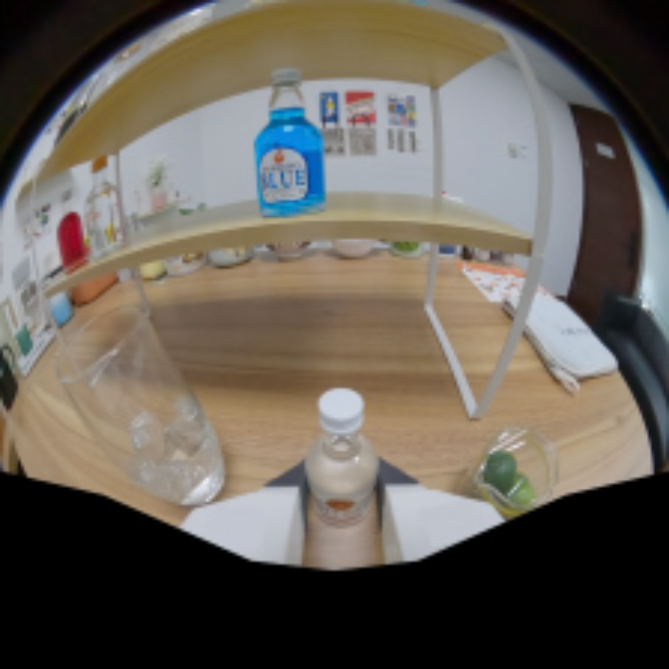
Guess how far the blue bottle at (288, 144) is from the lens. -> 105 millimeters
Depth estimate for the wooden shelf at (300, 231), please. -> 118 millimeters
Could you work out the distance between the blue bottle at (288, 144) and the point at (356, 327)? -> 243 millimeters
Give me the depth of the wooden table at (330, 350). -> 288 millimeters
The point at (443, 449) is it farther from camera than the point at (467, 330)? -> Nope
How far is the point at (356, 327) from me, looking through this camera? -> 326 millimeters
